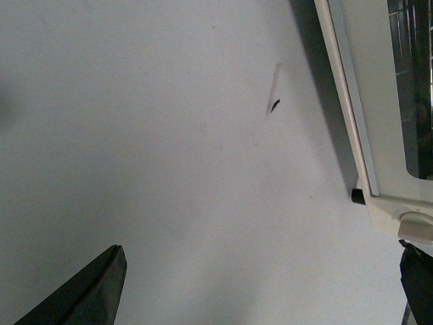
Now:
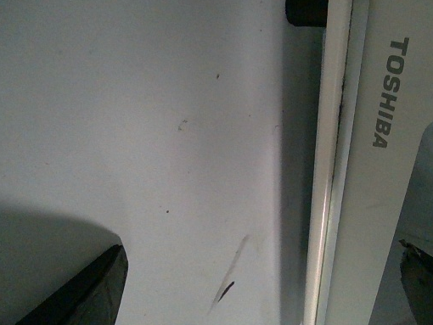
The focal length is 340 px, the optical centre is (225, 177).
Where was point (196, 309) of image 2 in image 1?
[255, 111]
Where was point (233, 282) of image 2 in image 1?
[278, 100]
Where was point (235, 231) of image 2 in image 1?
[268, 56]
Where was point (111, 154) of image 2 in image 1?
out of view
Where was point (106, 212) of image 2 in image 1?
[178, 20]
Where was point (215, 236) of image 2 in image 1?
[252, 55]
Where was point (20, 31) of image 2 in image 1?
out of view
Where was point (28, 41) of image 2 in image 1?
out of view
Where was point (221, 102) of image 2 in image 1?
out of view
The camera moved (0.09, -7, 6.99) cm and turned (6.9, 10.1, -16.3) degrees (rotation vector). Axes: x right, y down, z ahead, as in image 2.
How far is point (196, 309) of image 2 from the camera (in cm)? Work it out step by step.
In image 1: (255, 111)
Lens distortion: small
Without the rotation = (255, 111) rotated by (-6.9, -10.1, 16.3) degrees = (207, 155)
Parallax in y = 155 - 309 = -154 px
Pixels from centre = 155 - 177 = -22 px
Depth = (focal length * move down - pixels from centre * move ahead) / parallax = (340 * (-7) - (-22) * 6.99) / (-154) = (-2380 - (-153.78)) / (-154) = -2226.22 / (-154) = 14.5 cm
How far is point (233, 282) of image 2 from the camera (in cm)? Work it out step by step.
In image 1: (278, 100)
Lens distortion: small
Without the rotation = (278, 100) rotated by (-6.9, -10.1, 16.3) degrees = (231, 151)
Parallax in y = 151 - 282 = -131 px
Pixels from centre = 151 - 177 = -26 px
Depth = (focal length * move down - pixels from centre * move ahead) / parallax = (340 * (-7) - (-26) * 6.99) / (-131) = (-2380 - (-181.74)) / (-131) = -2198.26 / (-131) = 16.8 cm
